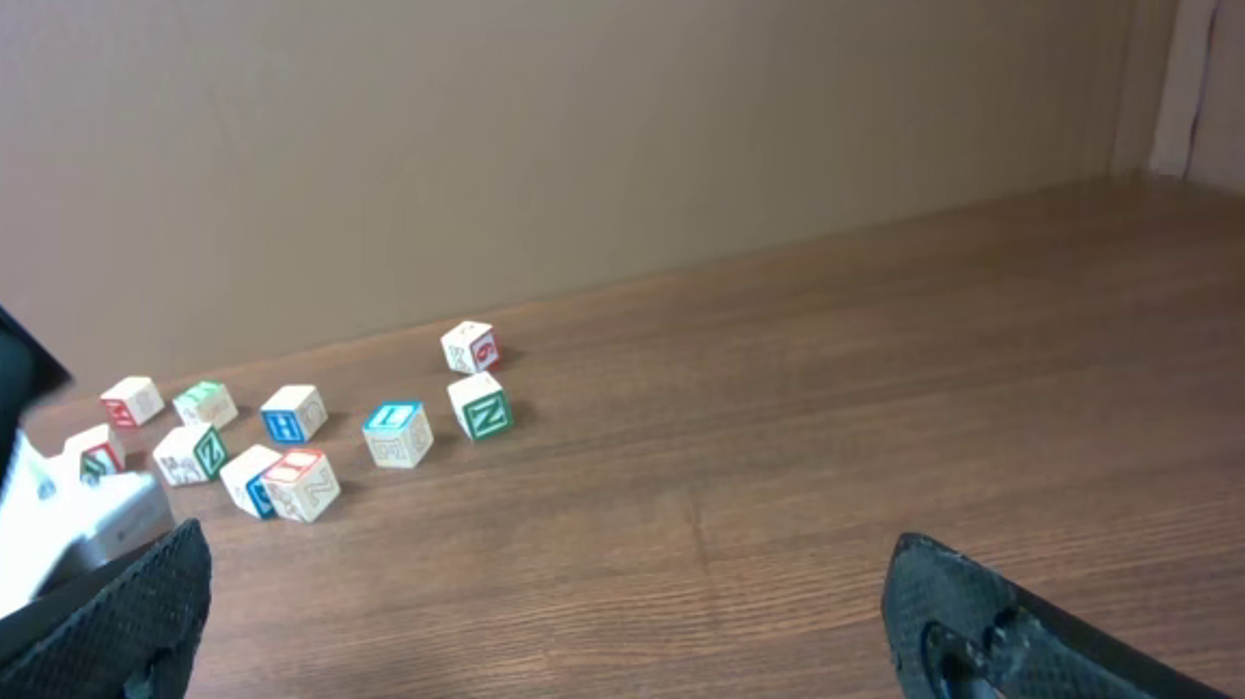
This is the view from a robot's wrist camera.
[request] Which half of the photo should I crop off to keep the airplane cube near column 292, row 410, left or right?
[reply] Right
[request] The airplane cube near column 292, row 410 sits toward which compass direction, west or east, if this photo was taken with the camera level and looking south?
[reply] East
